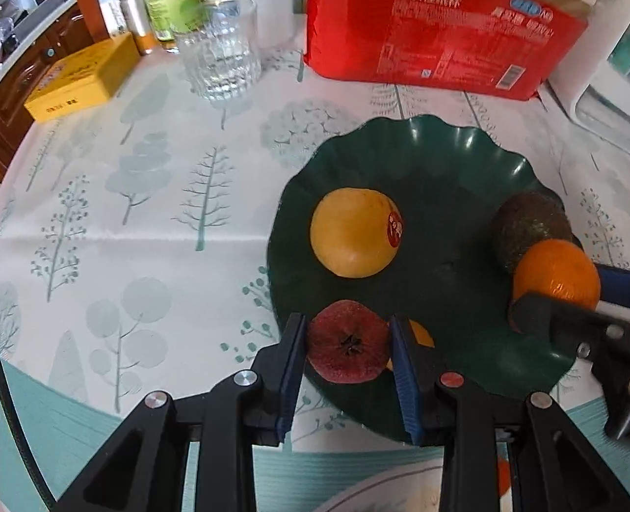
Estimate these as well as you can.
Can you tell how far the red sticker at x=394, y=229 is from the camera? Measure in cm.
Close to 16.3cm.
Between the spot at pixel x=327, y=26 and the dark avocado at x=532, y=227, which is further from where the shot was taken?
Farther: the spot at pixel x=327, y=26
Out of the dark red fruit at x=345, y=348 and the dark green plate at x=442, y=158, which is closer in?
The dark red fruit is closer to the camera.
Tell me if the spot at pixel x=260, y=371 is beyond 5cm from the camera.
yes
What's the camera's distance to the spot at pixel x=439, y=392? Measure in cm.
Looks like 7.2cm.
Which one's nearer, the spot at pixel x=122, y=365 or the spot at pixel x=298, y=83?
Should be the spot at pixel x=122, y=365.
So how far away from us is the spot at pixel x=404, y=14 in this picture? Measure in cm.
The camera is 17.9cm from the spot at pixel x=404, y=14.
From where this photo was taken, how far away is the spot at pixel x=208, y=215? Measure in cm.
Depth: 21.7cm.
